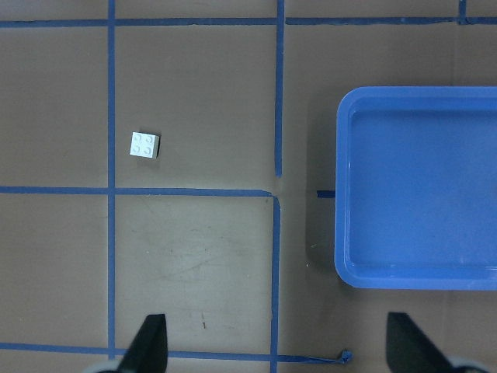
How should I move, left or right, to get my gripper in line with the blue tray at (416, 221)? right
If the gripper were to line up with the block at (144, 143), would it shift left or right? left
The block at (144, 143): still ahead of the fingertips after they advance 630 millimeters in the direction they face? no
In the gripper's frame of reference, is the block at (144, 143) up or down from the jaws' axis, and how much (mm)? Count up as positive. 83
remaining gripper advance to the blue tray at (416, 221) (mm)? 339
